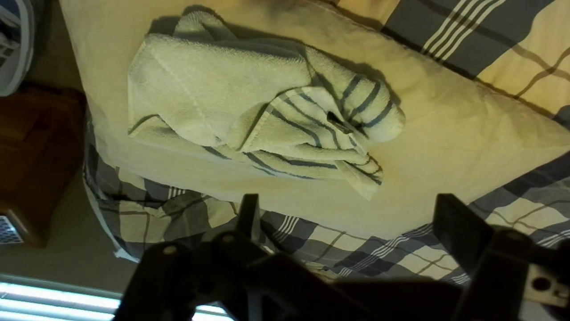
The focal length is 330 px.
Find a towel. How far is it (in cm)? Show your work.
Location: (250, 101)
Opposite edges: (130, 65), (395, 136)
Size in the image = √((395 − 130)² + (136 − 65)²) = 274 px
Real size ≈ 31.9 cm
Depth = focal length × real size ÷ size in the image = 330 × 31.9 ÷ 274 = 38.4 cm
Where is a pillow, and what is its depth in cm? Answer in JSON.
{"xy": [475, 139], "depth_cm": 43.2}
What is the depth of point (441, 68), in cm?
39.3
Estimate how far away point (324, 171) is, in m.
0.476
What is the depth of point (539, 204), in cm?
63.5
